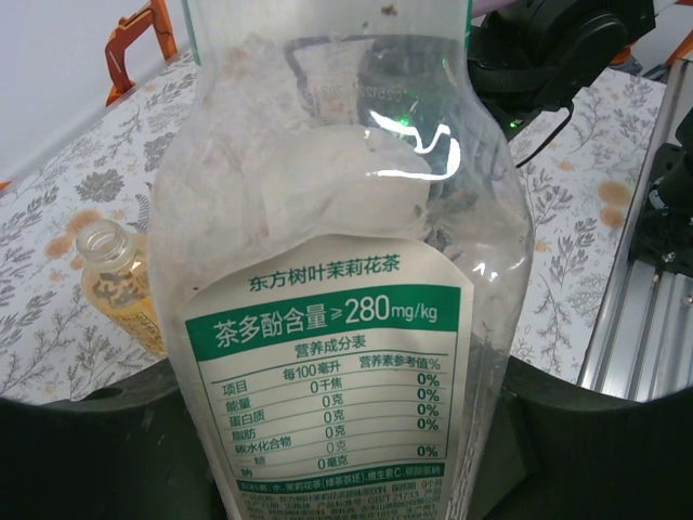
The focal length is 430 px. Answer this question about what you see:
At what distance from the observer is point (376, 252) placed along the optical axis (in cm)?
6.2

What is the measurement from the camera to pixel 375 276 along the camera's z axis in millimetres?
63

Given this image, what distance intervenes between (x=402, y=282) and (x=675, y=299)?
0.522 meters

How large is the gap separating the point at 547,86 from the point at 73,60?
0.636 m

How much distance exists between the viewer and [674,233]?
47.7 cm

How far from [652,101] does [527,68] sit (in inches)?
19.82

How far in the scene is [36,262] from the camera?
494mm

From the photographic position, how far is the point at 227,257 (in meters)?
0.061

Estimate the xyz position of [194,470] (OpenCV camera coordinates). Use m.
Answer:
(-0.027, 0.038, 0.076)

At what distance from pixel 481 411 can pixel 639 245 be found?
0.508 m

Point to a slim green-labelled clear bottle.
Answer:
[336, 217]

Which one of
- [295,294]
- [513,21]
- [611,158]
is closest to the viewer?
[295,294]

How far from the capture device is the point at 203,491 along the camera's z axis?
0.079 meters

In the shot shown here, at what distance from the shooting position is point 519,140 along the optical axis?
577mm

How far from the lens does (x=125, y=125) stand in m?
0.614

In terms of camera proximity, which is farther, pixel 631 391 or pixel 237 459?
pixel 631 391

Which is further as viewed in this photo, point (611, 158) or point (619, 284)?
point (611, 158)

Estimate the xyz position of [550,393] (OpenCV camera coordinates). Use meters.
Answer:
(0.036, 0.023, 0.073)
